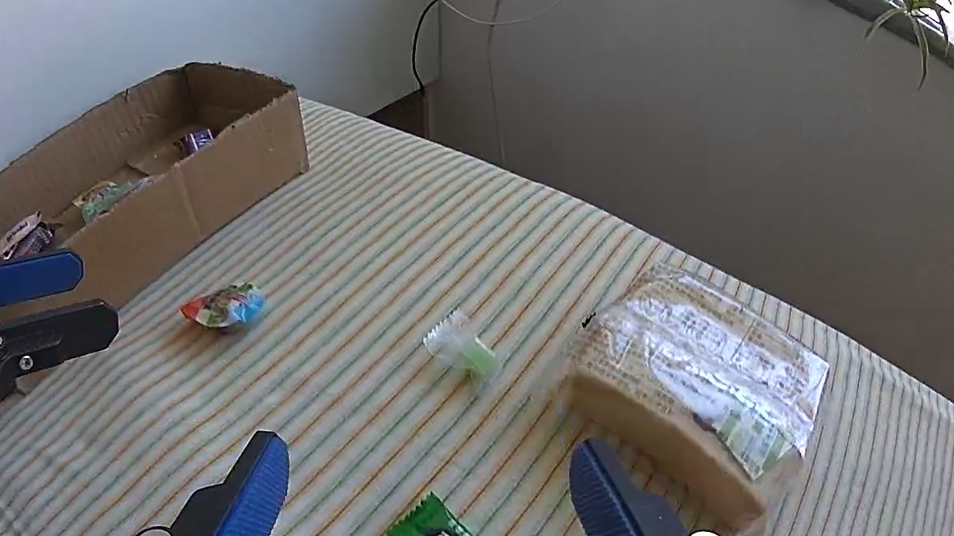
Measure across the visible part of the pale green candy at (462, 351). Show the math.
Actual span ≈ 3.5 cm
Edge pixels: (437, 322), (487, 380)
Span in the image = √((487 − 437)² + (380 − 322)²) = 77 px
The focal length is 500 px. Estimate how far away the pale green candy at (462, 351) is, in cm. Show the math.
Distance from the camera = focal length × actual span ÷ span in the image = 500 × 3.5 ÷ 77 = 22.7 cm
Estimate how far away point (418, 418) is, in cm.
21.4
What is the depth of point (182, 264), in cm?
28.1
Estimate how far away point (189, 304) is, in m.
0.24
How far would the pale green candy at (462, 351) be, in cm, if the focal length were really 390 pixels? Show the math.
Distance from the camera = focal length × actual span ÷ span in the image = 390 × 3.5 ÷ 77 = 17.7 cm
